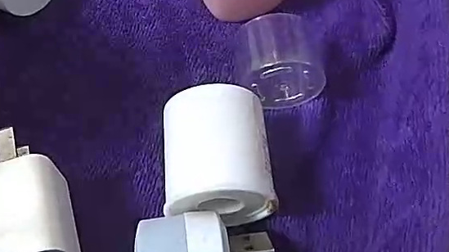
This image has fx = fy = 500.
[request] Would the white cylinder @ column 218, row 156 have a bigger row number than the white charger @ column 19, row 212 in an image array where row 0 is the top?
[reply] no
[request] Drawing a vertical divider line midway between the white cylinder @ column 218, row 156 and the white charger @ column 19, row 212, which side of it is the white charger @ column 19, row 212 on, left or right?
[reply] left
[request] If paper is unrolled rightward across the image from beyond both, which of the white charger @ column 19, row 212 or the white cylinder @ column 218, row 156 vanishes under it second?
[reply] the white cylinder
